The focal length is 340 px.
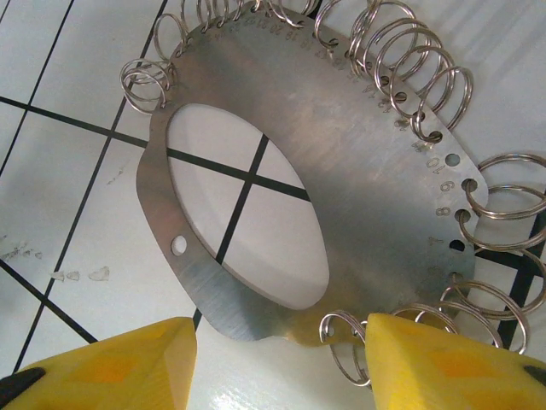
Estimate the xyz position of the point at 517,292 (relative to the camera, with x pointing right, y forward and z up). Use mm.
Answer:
(70, 96, -24)

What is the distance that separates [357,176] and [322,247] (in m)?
0.029

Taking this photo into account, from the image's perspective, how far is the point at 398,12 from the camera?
0.130 meters

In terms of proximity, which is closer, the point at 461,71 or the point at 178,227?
the point at 461,71

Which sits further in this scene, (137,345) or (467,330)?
(467,330)

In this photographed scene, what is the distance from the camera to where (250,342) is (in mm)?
128

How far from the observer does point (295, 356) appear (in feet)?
0.393

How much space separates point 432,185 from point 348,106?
0.044 m

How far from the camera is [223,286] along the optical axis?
0.138 meters

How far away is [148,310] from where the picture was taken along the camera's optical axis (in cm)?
15.3

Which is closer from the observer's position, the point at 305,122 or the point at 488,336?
the point at 488,336

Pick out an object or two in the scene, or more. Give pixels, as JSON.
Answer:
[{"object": "keyring", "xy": [358, 170]}]

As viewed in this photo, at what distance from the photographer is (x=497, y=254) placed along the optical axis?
0.327 ft

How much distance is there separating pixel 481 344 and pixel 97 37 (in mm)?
259

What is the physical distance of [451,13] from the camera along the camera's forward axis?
0.396ft

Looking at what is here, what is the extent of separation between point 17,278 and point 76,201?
0.064 m

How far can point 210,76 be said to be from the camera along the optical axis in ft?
0.544

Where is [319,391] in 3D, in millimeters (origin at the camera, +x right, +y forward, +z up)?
(16, 114, -62)
